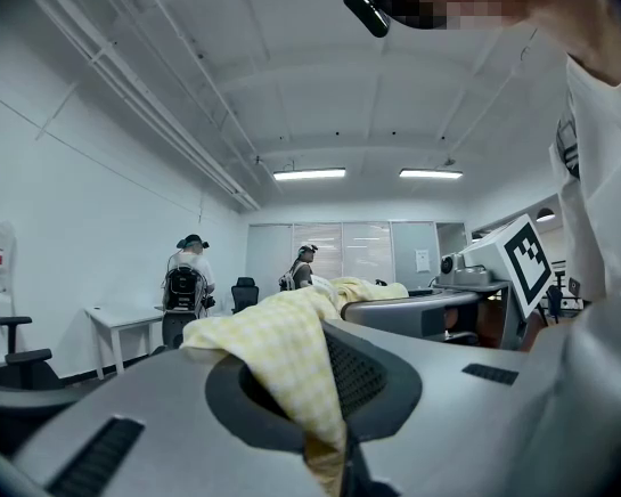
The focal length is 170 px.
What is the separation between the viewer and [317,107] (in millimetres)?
2111

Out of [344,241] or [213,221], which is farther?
[344,241]

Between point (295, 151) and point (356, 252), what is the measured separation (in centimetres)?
222.6

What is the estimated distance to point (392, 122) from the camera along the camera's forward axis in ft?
7.54

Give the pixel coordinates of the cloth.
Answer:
(279,344)

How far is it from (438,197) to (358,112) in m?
2.66

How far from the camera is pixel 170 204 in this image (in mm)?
1846

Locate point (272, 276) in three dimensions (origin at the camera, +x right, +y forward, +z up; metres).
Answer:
(-0.765, 3.468, -0.578)

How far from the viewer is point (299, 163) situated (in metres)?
3.30

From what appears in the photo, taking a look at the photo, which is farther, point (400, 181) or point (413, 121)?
point (400, 181)

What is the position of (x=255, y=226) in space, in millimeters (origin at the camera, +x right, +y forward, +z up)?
(-1209, 3678, 486)

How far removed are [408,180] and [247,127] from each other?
11.530 ft

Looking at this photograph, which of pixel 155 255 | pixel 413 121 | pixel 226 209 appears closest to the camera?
pixel 155 255

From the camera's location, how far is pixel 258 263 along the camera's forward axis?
3525 mm

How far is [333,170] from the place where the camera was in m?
2.42

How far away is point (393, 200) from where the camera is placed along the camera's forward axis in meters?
3.48

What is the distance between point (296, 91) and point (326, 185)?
205.2 cm

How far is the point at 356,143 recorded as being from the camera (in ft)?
8.58
